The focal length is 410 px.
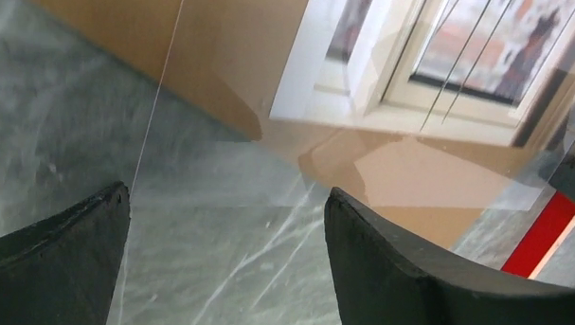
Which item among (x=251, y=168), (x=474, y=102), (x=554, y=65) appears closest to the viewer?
(x=251, y=168)

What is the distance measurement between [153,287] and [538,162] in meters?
0.276

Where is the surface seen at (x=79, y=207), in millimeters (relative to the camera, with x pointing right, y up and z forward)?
(-58, -13, 109)

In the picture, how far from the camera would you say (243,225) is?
0.190 meters

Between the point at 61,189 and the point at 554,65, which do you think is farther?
the point at 554,65

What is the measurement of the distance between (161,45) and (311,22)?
5.5 centimetres

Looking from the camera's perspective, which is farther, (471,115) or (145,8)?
(471,115)

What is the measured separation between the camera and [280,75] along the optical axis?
0.498 feet

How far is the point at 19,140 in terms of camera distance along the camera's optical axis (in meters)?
0.118

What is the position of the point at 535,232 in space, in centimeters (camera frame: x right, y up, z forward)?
(21.2, -6.0, 37.7)

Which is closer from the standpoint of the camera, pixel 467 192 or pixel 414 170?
pixel 414 170

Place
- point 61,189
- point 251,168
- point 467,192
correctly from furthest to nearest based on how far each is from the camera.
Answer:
1. point 467,192
2. point 251,168
3. point 61,189

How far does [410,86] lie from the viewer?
0.631 ft

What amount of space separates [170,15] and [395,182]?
0.505 feet

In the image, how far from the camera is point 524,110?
258 mm

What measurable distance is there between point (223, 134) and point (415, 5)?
0.094 m

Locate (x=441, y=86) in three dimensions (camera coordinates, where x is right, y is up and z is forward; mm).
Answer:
(74, 37, 204)

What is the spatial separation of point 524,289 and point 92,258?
98 millimetres

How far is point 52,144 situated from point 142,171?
3.3 cm

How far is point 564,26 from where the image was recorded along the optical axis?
9.14 inches

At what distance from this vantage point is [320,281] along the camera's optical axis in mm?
250

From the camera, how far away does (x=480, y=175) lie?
0.273m

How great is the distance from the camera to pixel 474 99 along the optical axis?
0.224 meters
